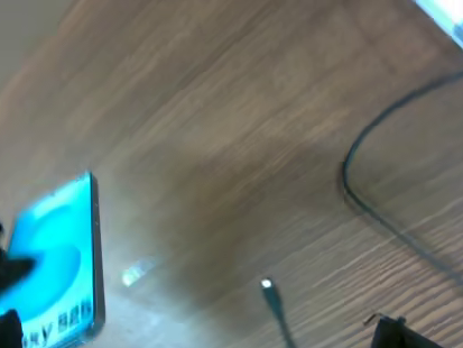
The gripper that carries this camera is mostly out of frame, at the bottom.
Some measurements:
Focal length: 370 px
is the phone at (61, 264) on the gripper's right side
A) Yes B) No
B
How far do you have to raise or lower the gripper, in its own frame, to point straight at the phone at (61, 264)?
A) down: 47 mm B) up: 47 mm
A
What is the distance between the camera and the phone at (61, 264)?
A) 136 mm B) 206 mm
B
